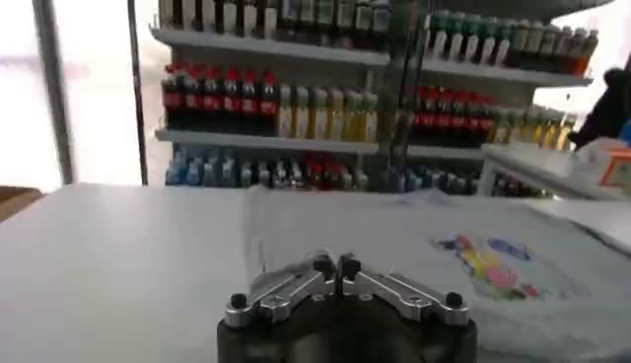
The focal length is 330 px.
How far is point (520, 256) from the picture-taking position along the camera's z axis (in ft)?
1.483

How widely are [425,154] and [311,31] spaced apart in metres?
0.702

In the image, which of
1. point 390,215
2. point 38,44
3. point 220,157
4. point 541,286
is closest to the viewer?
point 541,286

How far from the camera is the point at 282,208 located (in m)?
0.524

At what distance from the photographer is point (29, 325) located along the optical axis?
0.261 meters

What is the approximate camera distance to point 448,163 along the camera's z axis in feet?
5.484

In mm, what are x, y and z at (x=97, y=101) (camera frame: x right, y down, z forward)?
(-1205, -466, 1773)

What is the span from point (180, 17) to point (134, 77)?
288 millimetres

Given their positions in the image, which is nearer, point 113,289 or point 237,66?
point 113,289

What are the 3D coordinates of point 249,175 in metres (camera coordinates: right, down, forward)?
(-0.277, -0.045, 1.357)

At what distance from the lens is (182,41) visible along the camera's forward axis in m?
1.179

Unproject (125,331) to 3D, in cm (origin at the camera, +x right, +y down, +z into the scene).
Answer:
(-15.7, 12.0, 26.5)

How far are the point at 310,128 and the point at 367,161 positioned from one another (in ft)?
1.104

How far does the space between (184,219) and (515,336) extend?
41.4 cm

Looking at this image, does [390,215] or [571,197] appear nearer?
[390,215]

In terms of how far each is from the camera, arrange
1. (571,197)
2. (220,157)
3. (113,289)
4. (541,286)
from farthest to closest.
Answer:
(220,157) → (571,197) → (541,286) → (113,289)

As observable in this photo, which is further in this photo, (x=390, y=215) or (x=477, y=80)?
(x=477, y=80)

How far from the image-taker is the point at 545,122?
1502 millimetres

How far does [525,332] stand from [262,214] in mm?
351

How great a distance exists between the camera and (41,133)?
1.798m

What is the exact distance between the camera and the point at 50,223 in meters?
0.409

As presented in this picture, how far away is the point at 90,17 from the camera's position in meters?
1.640

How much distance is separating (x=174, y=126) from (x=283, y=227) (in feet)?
3.222
